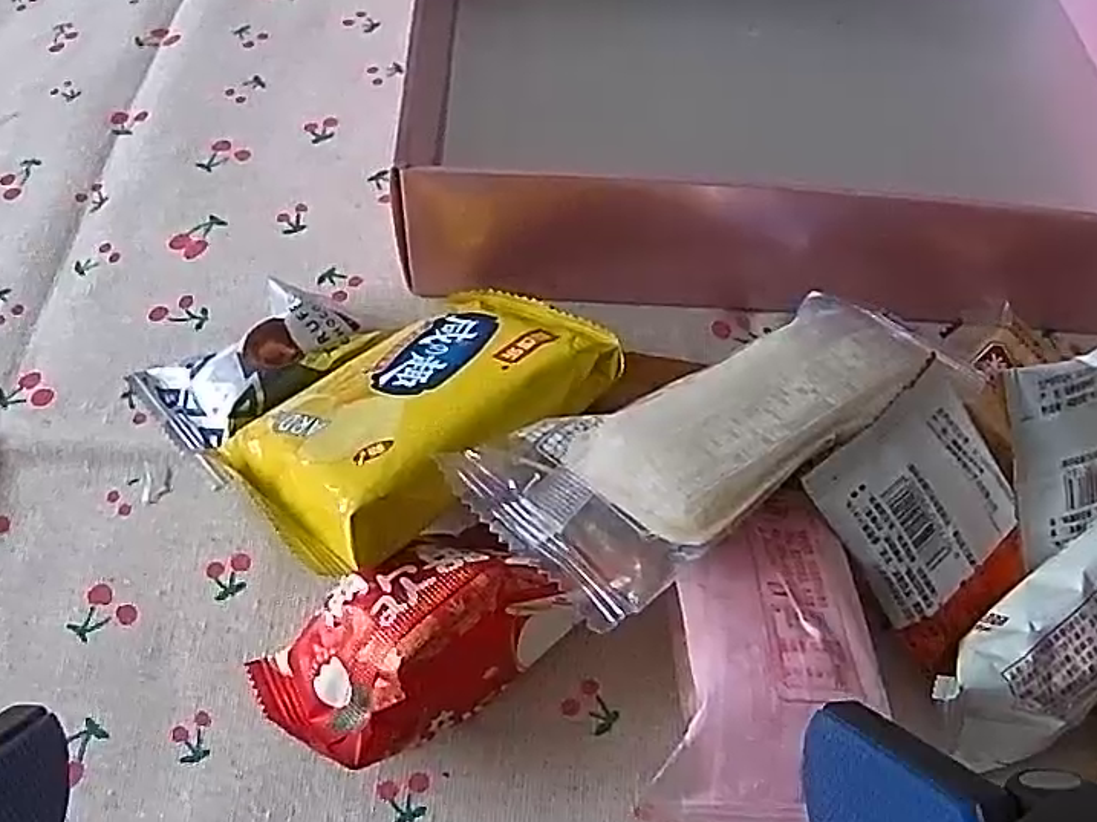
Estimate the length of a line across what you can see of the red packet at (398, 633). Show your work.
True size ~ 3.6 cm
Endpoints: (352, 575), (466, 716)
Size in pixels = sqrt((466 - 352)**2 + (716 - 575)**2) = 181 px
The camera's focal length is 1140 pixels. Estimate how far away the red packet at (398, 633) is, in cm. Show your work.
Distance = focal length * true size / size in pixels = 1140 * 3.6 / 181 = 22.7 cm
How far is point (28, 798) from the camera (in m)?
0.127
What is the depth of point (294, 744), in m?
0.235
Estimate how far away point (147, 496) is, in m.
0.273
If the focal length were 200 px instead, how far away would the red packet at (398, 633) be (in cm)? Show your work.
Distance = focal length * true size / size in pixels = 200 * 3.6 / 181 = 4.0 cm
